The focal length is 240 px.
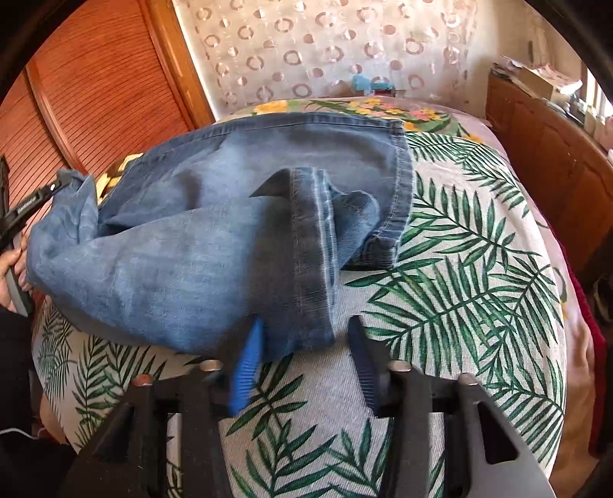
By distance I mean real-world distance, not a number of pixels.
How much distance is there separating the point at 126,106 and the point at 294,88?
1348mm

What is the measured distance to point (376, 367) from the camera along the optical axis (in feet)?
0.246

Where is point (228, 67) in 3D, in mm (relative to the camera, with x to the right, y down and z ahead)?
(-642, -1651, 1445)

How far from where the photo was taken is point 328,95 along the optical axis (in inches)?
61.43

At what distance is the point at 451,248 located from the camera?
17.7 centimetres

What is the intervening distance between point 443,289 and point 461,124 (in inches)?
38.56

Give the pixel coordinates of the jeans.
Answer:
(215, 238)

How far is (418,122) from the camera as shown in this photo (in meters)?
0.747

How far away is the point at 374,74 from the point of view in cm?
131.8

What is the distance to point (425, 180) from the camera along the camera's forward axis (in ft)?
0.782

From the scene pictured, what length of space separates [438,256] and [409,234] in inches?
1.29

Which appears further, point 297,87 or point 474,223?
point 297,87

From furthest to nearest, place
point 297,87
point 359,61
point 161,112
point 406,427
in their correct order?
point 297,87, point 359,61, point 161,112, point 406,427

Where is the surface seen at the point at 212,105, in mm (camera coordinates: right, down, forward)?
(-859, -1476, 1784)

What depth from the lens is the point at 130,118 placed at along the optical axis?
0.703m

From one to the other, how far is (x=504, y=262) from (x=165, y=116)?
1.364m

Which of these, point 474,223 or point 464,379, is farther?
point 474,223

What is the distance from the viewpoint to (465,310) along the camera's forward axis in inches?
5.62
